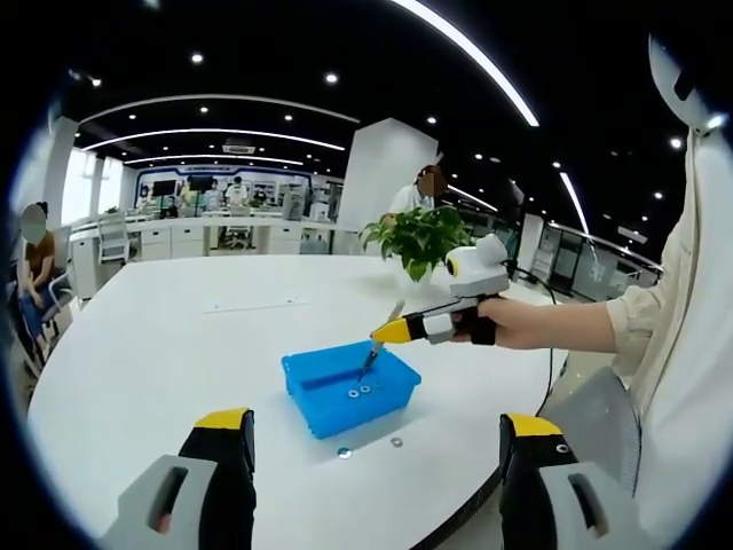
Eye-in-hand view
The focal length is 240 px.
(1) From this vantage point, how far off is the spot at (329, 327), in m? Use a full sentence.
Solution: The camera is separated from the spot at (329, 327) by 0.528 m.
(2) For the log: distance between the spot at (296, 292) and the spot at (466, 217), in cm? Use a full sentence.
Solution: As the crow flies, the spot at (296, 292) to the spot at (466, 217) is 494.4 cm.
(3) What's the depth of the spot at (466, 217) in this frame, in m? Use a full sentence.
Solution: From where the picture was taken, the spot at (466, 217) is about 4.811 m away.
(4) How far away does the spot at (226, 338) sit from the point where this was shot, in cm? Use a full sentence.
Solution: The distance between the lens and the spot at (226, 338) is 39.4 cm.
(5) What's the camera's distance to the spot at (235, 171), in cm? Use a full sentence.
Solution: The distance from the camera to the spot at (235, 171) is 458.6 cm.
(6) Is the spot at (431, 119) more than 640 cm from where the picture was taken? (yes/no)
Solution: no
